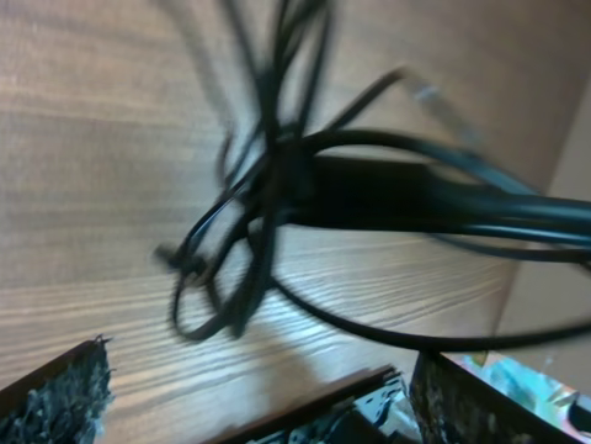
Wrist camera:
> What distance separates the surface at (473,138) from the camera? A rough figure will do.
58 centimetres
> how much further back is the surface at (544,170) compared to the surface at (70,110)
A rough figure will do.
53 centimetres
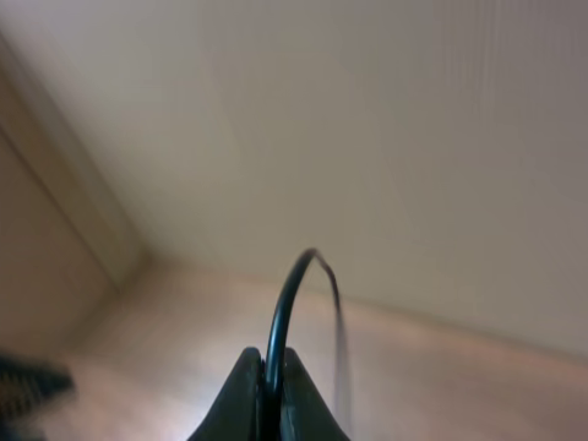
> What distance separates the surface at (194,408) from the camera? A rough figure will do.
63 centimetres
> how much further back is the surface at (132,172) compared to the surface at (194,36)
A rough figure will do.
28 centimetres
